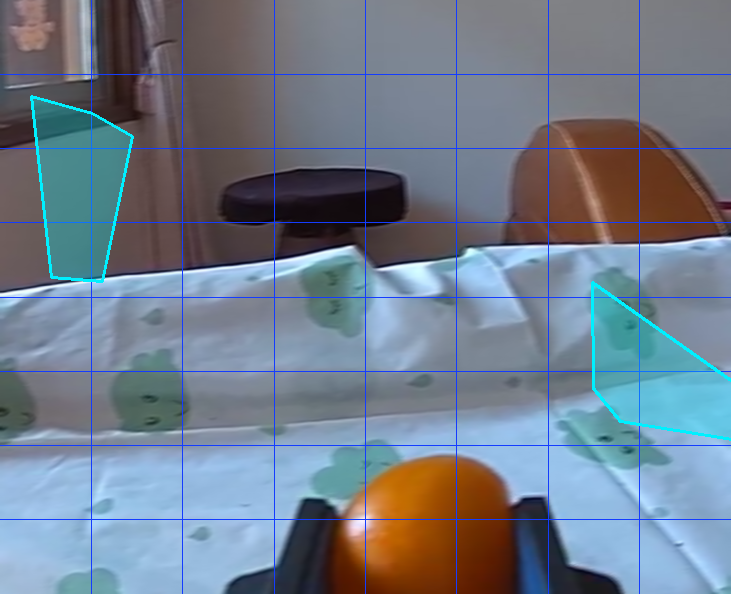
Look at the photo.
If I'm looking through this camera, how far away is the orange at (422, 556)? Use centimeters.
10

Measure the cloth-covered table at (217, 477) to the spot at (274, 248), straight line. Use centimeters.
209

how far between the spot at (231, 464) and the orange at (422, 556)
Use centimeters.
23

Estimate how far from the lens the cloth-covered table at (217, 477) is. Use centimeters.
31

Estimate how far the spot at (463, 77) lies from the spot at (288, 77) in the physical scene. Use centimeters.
64

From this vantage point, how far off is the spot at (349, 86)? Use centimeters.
242

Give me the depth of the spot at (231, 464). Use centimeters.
32

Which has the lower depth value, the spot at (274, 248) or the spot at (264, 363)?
spot at (264, 363)

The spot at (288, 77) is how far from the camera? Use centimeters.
243

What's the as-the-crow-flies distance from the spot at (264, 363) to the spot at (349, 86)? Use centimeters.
221

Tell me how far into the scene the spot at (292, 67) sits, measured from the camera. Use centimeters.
242

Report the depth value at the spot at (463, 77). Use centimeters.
236

